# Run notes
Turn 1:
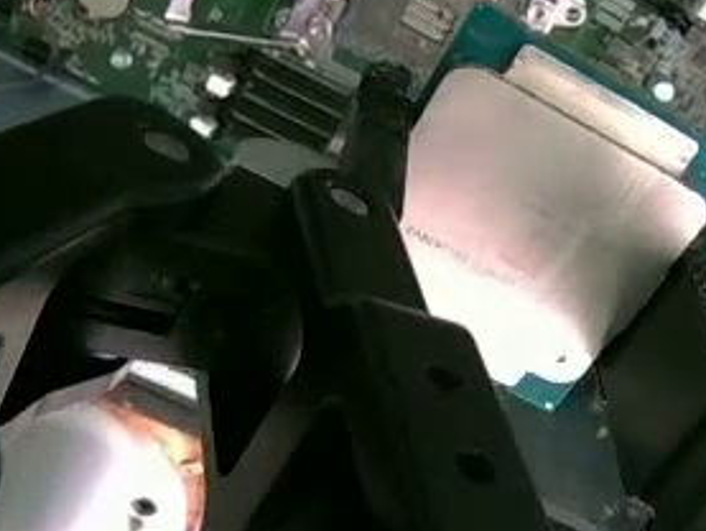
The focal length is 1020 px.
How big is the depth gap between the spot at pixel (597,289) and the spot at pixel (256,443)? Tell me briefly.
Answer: Just about 5 cm.
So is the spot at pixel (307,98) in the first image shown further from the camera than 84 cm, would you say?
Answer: No.
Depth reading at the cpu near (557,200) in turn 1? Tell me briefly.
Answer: Roughly 14 cm.
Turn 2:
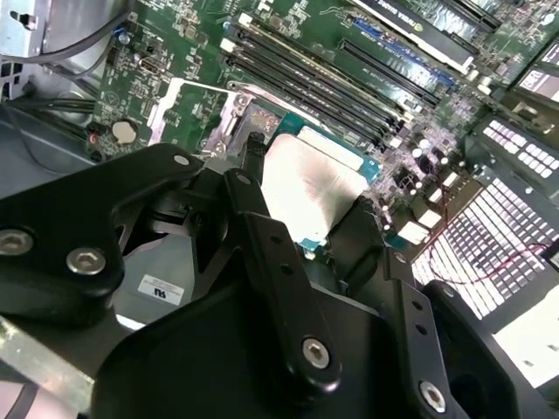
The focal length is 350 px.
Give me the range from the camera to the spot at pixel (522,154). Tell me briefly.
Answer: Estimated at 23 cm.
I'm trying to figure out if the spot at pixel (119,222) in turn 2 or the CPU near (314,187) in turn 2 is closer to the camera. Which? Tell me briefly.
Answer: The closer one is the spot at pixel (119,222) in turn 2.
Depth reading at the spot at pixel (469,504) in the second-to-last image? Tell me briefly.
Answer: The depth is 7 cm.
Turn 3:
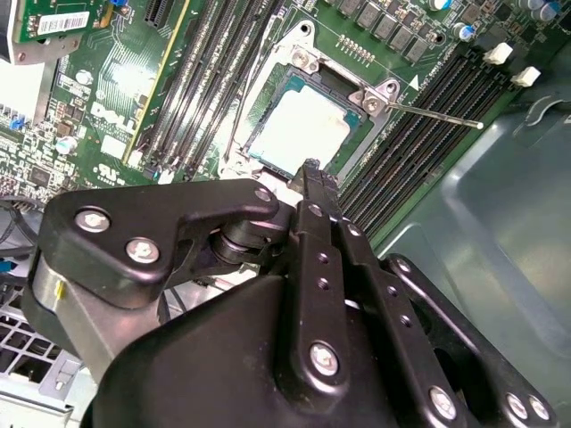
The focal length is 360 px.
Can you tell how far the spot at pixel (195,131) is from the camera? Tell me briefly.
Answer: 21 cm from the camera.
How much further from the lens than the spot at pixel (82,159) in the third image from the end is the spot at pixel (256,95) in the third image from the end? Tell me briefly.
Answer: My estimate is 31 cm.
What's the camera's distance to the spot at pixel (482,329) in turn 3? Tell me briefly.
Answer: Roughly 15 cm.
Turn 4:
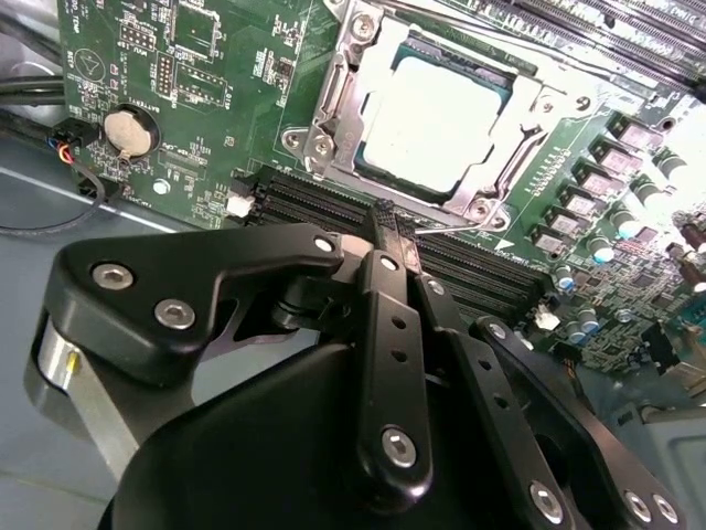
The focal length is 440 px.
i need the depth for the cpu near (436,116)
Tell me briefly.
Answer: Approximately 16 cm.
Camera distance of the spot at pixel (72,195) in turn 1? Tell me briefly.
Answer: Estimated at 9 cm.
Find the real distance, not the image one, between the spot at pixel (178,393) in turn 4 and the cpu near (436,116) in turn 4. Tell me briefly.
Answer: My estimate is 13 cm.
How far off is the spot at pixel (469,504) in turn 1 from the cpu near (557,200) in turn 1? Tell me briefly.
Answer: About 7 cm, straight-line.
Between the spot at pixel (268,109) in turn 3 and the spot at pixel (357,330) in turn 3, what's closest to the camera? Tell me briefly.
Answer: It looks like the spot at pixel (357,330) in turn 3 is nearer.
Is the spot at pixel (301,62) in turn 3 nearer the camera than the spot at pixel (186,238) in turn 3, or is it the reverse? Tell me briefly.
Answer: Looks like the spot at pixel (186,238) in turn 3.
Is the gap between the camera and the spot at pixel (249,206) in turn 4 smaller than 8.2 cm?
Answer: No.
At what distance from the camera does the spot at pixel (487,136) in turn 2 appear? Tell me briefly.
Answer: Depth: 27 cm.
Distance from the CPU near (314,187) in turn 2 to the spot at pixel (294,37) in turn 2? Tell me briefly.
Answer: Roughly 16 cm.
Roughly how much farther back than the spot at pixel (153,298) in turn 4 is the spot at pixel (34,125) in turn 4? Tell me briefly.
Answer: 14 cm more distance.
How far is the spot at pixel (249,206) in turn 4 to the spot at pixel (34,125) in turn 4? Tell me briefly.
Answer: roughly 12 cm
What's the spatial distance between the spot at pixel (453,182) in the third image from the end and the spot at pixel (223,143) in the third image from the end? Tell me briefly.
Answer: That's roughly 20 cm.
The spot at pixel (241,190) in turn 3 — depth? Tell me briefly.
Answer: The spot at pixel (241,190) in turn 3 sits about 11 cm away.
